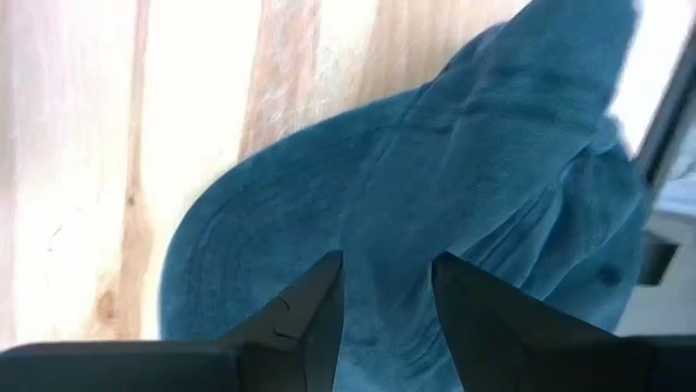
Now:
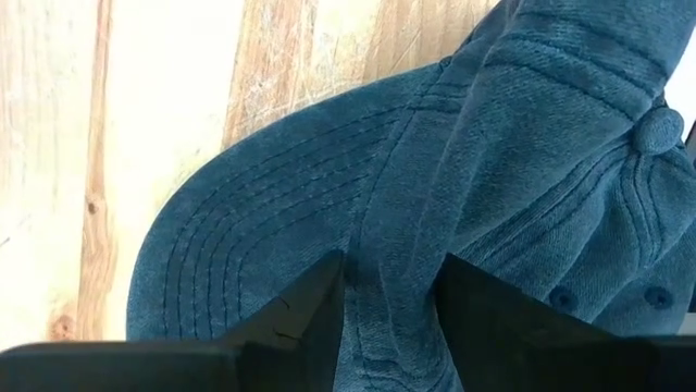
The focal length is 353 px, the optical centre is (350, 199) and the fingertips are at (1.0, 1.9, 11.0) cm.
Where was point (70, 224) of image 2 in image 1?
[112, 214]
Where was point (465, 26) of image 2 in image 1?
[447, 43]
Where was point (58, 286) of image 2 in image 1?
[103, 267]
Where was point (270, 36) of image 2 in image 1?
[280, 51]
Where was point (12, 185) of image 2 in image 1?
[64, 182]
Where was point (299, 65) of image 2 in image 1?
[306, 76]
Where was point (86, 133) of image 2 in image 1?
[126, 138]
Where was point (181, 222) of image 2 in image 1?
[201, 224]
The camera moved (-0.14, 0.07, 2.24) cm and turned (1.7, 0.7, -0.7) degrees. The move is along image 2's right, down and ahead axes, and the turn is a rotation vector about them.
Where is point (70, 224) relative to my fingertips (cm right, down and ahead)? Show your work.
Match in image 1: (112, 214)
Lens distortion: small
Without the rotation = (112, 214) rotated by (-1.7, -0.7, 0.7) degrees = (105, 222)
Shift in x = 105 − 70 = 35 px
Pixels from centre = 105 − 350 = -245 px
Depth = (focal length × move right − pixels from centre × move ahead) ÷ shift = (353 × (-0.14) − (-245) × 2.24) ÷ 35 = (-49.42 − (-548.8)) ÷ 35 = 499.38 ÷ 35 = 14.3 cm
Right of the camera ≈ -11.5 cm
Down from the camera ≈ 1.0 cm
Offset = (right, down, depth) − fingertips = (-11.5, 1.0, 14.3) − (1.0, 1.9, 11.0) = (-12.5, -0.9, 3.3) cm
Is that point where the fingertips would close? no
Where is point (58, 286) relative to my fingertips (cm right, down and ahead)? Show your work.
Match in image 1: (103, 267)
Lens distortion: small
Without the rotation = (103, 267) rotated by (-1.7, -0.7, 0.7) degrees = (94, 275)
Shift in x = 94 − 58 = 36 px
Pixels from centre = 94 − 350 = -256 px
Depth = (focal length × move right − pixels from centre × move ahead) ÷ shift = (353 × (-0.14) − (-256) × 2.24) ÷ 36 = (-49.42 − (-573.44)) ÷ 36 = 524.02 ÷ 36 = 14.6 cm
Right of the camera ≈ -12.3 cm
Down from the camera ≈ 3.7 cm
Offset = (right, down, depth) − fingertips = (-12.3, 3.7, 14.6) − (1.0, 1.9, 11.0) = (-13.3, 1.8, 3.6) cm
Is that point where the fingertips would close? no
